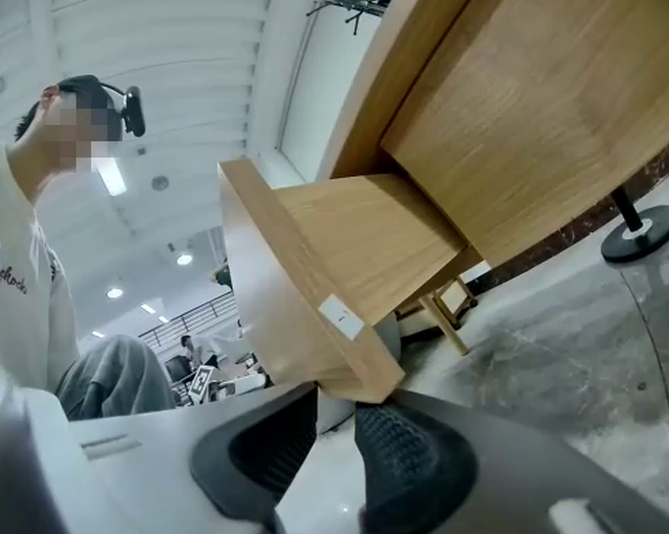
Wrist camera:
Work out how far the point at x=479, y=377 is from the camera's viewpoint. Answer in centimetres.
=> 39.8
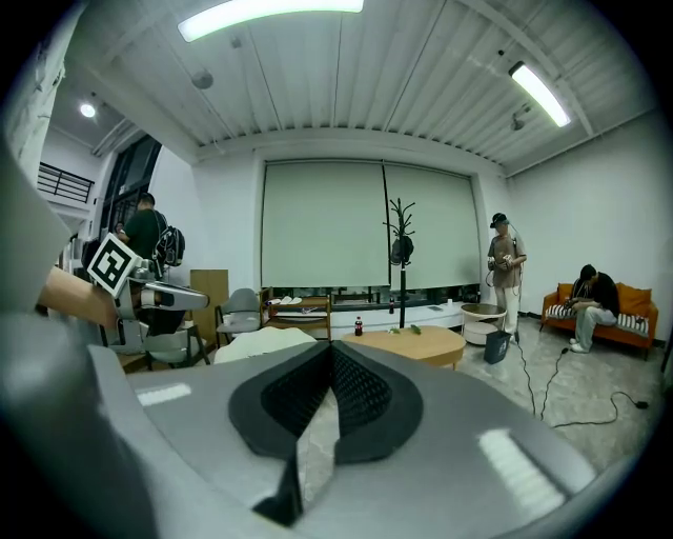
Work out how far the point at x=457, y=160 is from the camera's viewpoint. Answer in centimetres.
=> 192.8
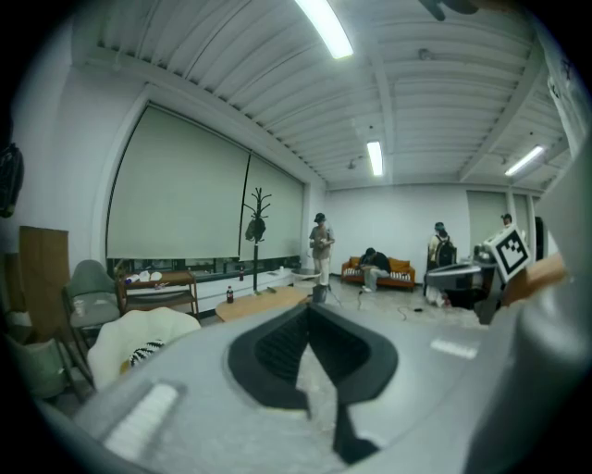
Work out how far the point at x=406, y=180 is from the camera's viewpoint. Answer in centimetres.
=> 312.4
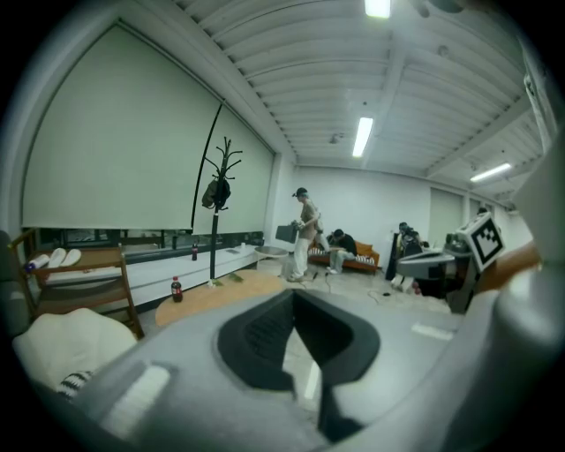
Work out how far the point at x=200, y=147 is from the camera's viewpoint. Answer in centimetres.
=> 133.4
